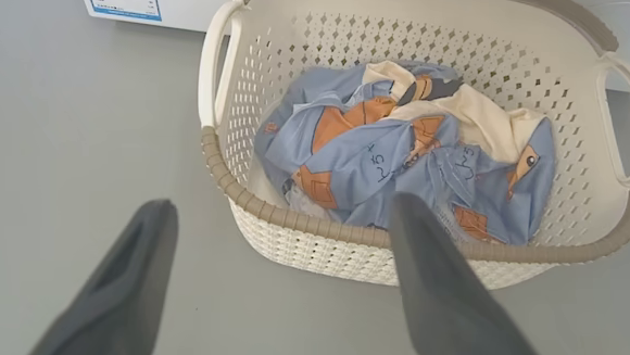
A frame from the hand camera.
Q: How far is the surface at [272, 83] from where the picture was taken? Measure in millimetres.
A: 443 millimetres
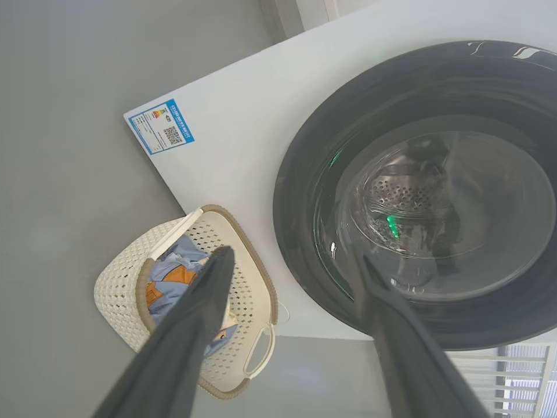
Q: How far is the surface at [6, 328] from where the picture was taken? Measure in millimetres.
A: 344 millimetres
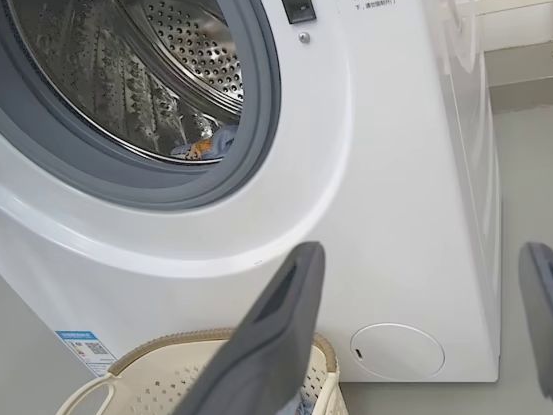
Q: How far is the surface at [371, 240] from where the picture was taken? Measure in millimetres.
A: 445 millimetres
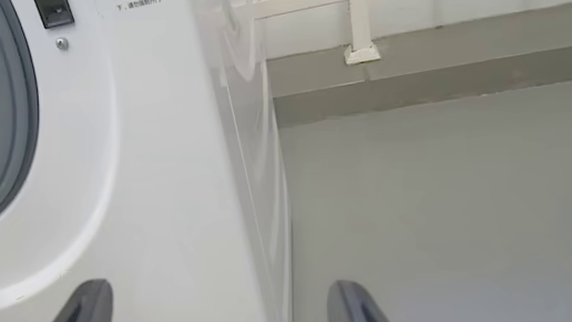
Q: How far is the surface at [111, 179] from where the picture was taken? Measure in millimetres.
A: 394 millimetres
